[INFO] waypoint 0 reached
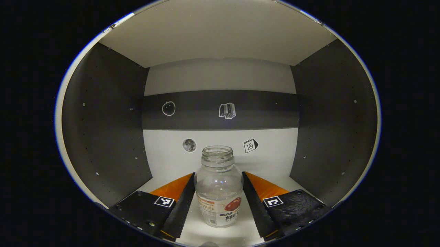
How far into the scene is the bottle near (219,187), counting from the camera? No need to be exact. Roughly 4 inches.
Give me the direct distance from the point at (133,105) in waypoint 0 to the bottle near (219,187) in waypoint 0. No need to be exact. Roughly 12 inches.
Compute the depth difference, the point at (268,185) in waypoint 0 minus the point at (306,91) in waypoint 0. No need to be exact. Roughly -4 inches.
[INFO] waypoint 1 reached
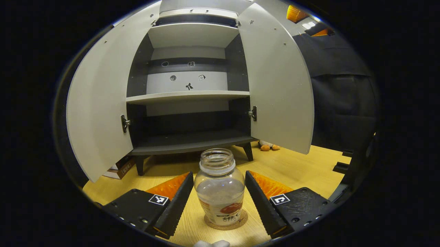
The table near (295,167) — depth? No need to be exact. Roughly 13 inches.
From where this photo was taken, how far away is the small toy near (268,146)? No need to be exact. Roughly 21 inches.
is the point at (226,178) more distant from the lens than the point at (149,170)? No.
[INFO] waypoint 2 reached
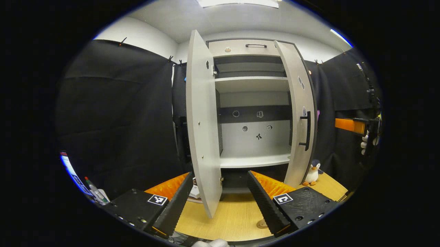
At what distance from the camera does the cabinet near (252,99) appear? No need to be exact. Roughly 27 inches.
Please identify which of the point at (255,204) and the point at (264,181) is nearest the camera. The point at (264,181).
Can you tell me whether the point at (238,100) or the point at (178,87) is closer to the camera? The point at (238,100).
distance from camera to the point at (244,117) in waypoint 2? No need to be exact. Roughly 27 inches.
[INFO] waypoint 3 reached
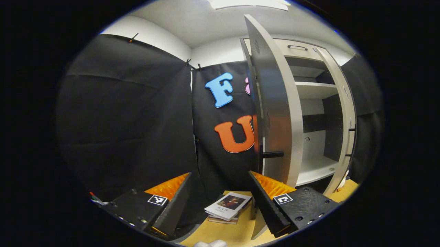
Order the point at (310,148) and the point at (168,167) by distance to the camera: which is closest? The point at (310,148).
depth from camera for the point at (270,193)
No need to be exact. Roughly 3 inches.
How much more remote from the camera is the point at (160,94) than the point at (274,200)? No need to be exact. Roughly 23 inches.
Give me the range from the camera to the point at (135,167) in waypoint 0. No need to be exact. Roughly 9 inches.
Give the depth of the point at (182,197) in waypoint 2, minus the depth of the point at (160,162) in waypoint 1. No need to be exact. -14 inches.
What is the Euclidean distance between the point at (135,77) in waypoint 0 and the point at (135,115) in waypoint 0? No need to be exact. Roughly 5 inches.
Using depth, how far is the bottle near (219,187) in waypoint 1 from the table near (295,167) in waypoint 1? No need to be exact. Roughly 16 inches.
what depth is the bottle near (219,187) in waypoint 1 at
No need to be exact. Roughly 4 inches.
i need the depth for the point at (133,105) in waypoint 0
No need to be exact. Roughly 9 inches.
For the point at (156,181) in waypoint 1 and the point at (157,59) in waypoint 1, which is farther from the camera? The point at (157,59) in waypoint 1.
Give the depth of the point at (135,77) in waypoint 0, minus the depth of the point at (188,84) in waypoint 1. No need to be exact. -14 inches.
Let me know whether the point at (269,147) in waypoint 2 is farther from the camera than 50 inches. No.
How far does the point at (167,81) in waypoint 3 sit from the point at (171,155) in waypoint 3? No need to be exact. Roughly 25 inches.
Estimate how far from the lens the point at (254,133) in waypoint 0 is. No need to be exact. Roughly 10 inches.
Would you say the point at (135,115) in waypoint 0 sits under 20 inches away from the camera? Yes.
